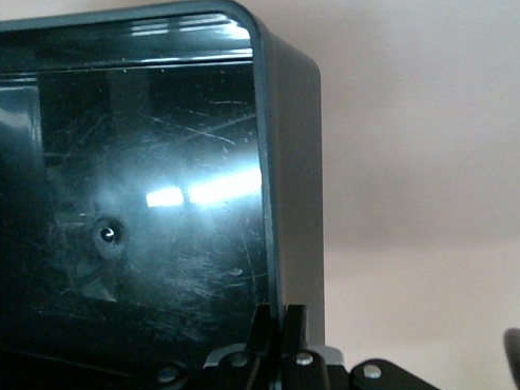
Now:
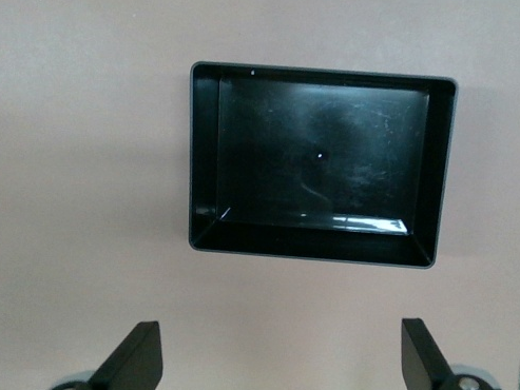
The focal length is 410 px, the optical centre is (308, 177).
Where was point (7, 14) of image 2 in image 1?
hidden
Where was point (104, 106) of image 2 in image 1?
hidden
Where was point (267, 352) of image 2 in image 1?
out of view
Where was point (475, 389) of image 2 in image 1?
on the gripper
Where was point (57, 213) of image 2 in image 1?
hidden
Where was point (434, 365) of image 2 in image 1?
on the gripper
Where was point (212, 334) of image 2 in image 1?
out of view
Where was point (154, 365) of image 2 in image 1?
on the gripper
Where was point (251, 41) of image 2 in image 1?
out of view
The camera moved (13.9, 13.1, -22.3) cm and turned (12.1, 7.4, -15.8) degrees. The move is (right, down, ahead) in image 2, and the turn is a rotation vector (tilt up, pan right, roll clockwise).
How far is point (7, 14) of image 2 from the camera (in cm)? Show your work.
Match in image 1: hidden, so can't triangulate
Depth ≈ 59.3 cm
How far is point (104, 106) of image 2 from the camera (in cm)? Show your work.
Match in image 1: hidden, so can't triangulate
Depth ≈ 61.2 cm
